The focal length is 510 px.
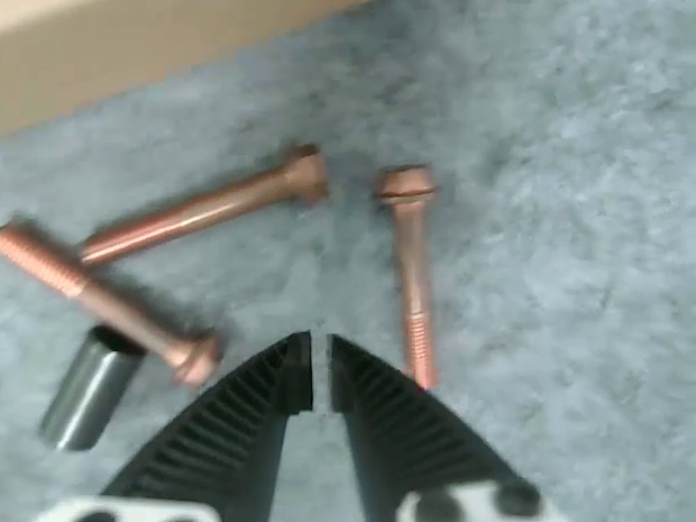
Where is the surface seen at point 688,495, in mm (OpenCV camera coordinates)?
(132, 91, 197)

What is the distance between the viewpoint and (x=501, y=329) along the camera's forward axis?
175 millimetres

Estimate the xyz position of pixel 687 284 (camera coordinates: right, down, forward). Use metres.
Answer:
(0.119, 0.008, 0.180)

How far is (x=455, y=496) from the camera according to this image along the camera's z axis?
0.237 feet

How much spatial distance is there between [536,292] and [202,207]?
0.113m

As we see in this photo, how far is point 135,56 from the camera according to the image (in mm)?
121

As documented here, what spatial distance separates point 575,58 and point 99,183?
15.2cm

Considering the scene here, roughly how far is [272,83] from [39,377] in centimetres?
11.7

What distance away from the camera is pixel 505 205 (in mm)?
167

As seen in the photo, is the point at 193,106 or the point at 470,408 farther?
the point at 470,408

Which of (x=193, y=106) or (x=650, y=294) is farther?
(x=650, y=294)

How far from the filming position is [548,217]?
0.170 metres

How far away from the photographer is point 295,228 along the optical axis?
160 mm

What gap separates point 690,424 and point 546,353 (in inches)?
2.65

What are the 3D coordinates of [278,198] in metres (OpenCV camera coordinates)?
(-0.020, -0.019, 0.149)

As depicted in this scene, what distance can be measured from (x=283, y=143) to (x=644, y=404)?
15.9 centimetres

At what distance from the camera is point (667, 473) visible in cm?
19.4

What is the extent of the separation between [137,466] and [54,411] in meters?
0.087

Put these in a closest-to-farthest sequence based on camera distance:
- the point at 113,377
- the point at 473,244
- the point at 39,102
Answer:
the point at 39,102 → the point at 113,377 → the point at 473,244

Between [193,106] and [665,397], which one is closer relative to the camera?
[193,106]

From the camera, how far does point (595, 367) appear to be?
0.182 meters

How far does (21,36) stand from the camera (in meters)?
0.085

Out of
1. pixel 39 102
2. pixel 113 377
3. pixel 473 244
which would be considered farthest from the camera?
pixel 473 244
